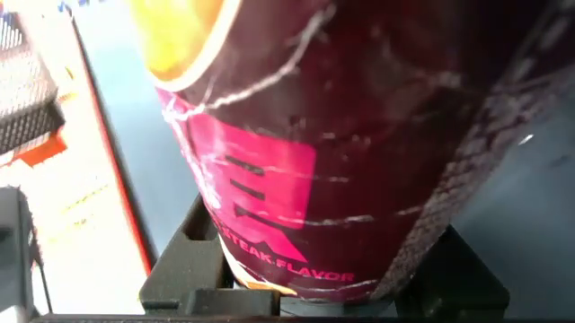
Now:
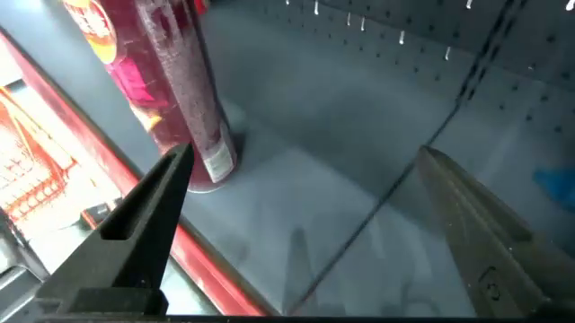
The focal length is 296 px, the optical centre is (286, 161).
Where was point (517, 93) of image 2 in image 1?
out of view
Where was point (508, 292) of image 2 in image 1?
on the gripper
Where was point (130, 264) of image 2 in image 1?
on the gripper
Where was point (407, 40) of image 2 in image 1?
out of view
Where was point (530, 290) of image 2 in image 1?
on the gripper
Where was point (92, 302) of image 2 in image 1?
on the gripper
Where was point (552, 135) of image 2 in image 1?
out of view
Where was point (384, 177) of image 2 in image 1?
out of view
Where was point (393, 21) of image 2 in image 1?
out of view
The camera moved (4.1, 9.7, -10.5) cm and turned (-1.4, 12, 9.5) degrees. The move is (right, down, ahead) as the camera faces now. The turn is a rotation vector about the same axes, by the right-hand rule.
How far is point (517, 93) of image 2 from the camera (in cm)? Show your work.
In image 1: out of view, so can't triangulate
Estimated depth ~ 28.0 cm
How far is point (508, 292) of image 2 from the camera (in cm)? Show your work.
In image 1: it moves with the camera, so can't triangulate
Estimated depth ~ 7.4 cm
